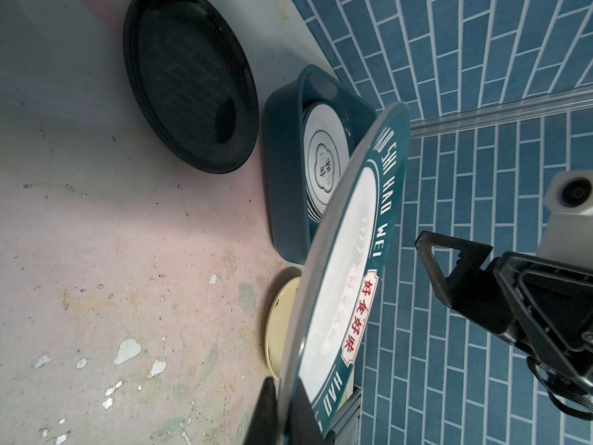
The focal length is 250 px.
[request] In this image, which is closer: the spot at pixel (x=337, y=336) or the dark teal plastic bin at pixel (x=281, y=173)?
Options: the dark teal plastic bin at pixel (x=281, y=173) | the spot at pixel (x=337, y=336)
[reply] the spot at pixel (x=337, y=336)
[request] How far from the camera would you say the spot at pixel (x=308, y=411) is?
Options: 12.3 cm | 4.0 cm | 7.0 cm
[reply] 7.0 cm
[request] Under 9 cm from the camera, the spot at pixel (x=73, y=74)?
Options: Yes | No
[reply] No
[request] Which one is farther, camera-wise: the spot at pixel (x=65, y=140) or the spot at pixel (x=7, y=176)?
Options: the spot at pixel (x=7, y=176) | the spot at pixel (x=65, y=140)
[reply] the spot at pixel (x=65, y=140)
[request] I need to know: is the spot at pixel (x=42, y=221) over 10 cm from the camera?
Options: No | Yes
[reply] Yes
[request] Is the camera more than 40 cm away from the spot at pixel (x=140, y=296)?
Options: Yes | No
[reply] No
